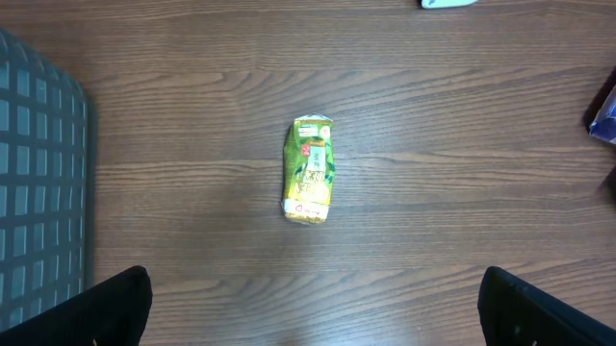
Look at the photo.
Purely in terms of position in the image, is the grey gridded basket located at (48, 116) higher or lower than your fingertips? higher
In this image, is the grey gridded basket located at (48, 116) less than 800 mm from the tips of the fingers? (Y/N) Y
